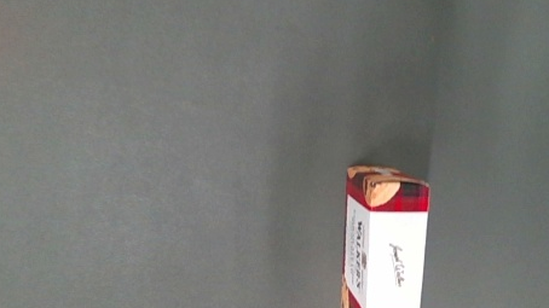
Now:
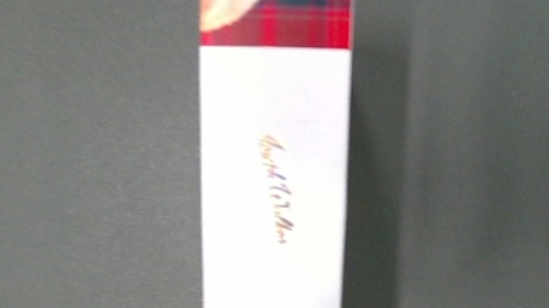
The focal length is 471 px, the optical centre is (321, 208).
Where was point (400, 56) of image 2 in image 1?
[422, 176]
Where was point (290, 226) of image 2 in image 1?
[403, 280]
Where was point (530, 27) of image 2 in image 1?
[485, 161]
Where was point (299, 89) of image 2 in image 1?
[408, 227]
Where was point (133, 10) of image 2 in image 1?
[286, 153]
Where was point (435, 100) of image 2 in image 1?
[439, 198]
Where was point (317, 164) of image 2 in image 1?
[414, 255]
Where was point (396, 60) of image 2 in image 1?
[420, 179]
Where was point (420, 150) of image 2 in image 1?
[431, 223]
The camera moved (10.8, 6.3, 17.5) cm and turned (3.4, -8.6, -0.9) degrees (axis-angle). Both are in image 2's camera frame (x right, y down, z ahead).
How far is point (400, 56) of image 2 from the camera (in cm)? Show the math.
Match in image 1: (422, 176)
Lens distortion: small
Corrected for the turn = (422, 176) rotated by (-3.4, 8.6, 0.9) degrees = (499, 205)
Parallax in y = 205 - 56 = 149 px
Pixels from centre = 205 - 208 = -3 px
Depth = (focal length × move down - pixels from centre × move ahead) / parallax = (471 × 6.3 - (-3) × 17.5) / 149 = (2967.3 - (-52.5)) / 149 = 3019.8 / 149 = 20.3 cm
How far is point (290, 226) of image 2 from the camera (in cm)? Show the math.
Match in image 1: (403, 280)
Lens distortion: small
Corrected for the turn = (403, 280) rotated by (-3.4, 8.6, 0.9) degrees = (478, 314)
Parallax in x = 478 - 290 = 188 px
Pixels from centre = 478 - 321 = 157 px
Depth = (focal length × move right - pixels from centre × move ahead) / parallax = (471 × 10.8 - 157 × 17.5) / 188 = (5086.8 - 2747.5) / 188 = 2339.3 / 188 = 12.4 cm
